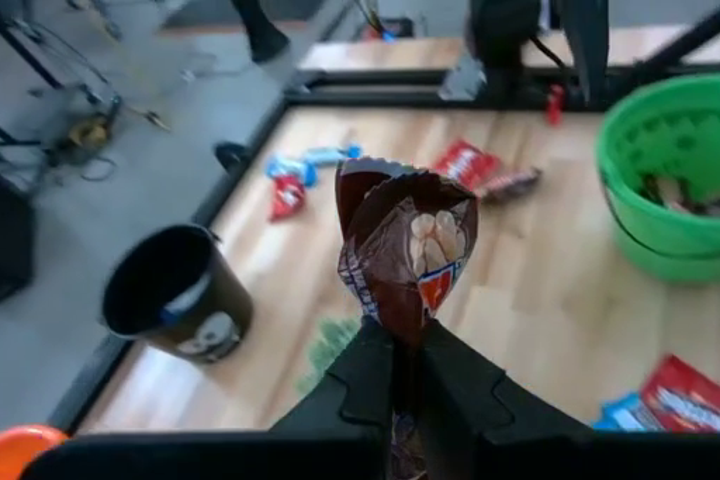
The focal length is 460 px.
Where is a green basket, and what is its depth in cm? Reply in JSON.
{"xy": [698, 180], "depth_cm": 44.8}
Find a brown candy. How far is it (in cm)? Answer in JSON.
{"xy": [407, 251], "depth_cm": 9.4}
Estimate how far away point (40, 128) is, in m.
2.80
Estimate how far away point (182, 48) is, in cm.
311.0
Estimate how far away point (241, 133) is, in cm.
233.8
